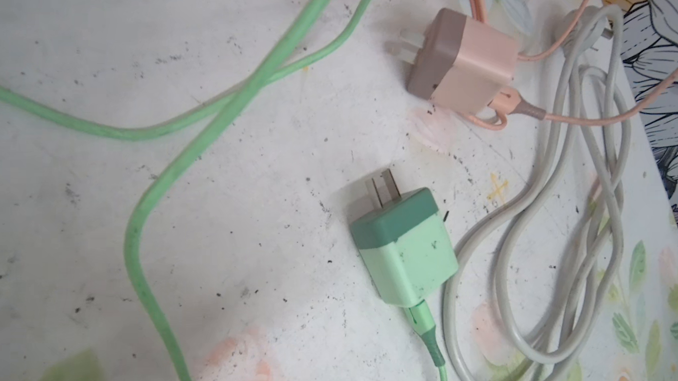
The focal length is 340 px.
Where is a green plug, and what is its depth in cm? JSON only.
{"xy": [400, 236], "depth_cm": 15.9}
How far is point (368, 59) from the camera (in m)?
0.194
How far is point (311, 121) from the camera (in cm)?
17.3
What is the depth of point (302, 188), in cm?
16.7
